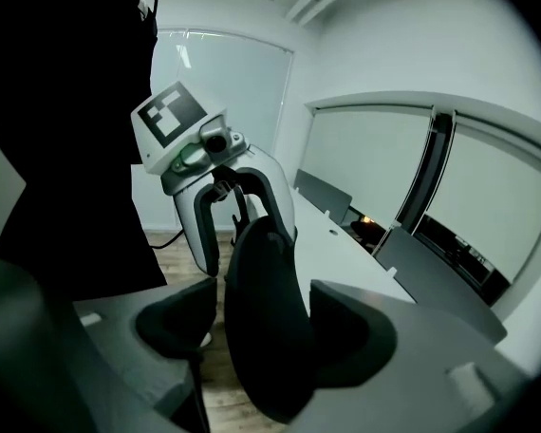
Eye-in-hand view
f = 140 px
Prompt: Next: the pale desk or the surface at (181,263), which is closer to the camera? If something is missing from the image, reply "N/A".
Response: the pale desk

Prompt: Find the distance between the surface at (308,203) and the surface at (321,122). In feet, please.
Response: ~3.3 ft

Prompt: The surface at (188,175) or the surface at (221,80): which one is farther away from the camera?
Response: the surface at (221,80)

